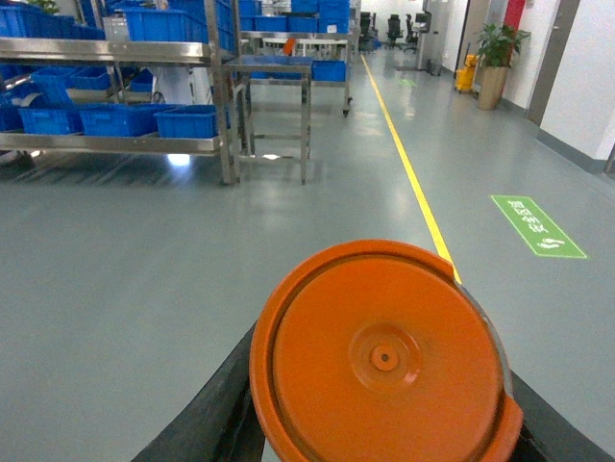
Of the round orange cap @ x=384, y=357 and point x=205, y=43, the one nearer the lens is the round orange cap @ x=384, y=357.
